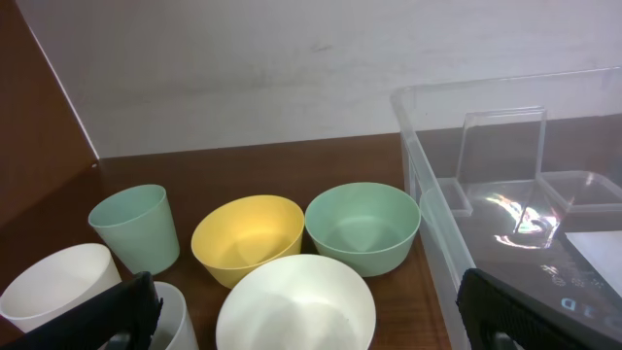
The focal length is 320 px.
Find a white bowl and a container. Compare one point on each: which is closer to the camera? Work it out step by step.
White bowl: at (298, 306), depth ≈ 28.4 cm
Container: at (249, 232), depth ≈ 38.9 cm
Depths: 28.4 < 38.9
Closer to the camera: white bowl
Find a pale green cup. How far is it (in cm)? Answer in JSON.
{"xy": [121, 210], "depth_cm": 35.2}
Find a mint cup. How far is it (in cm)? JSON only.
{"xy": [363, 215], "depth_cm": 38.7}
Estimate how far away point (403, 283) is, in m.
0.302
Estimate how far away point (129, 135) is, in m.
0.669
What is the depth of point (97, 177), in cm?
61.4
